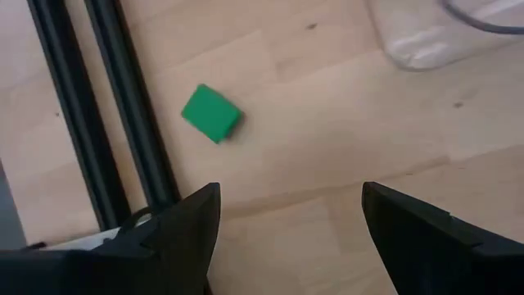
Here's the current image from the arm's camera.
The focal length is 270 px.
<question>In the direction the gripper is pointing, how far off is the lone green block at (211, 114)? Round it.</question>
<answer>About 0.11 m.</answer>
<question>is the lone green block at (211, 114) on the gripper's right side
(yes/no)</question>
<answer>No.</answer>
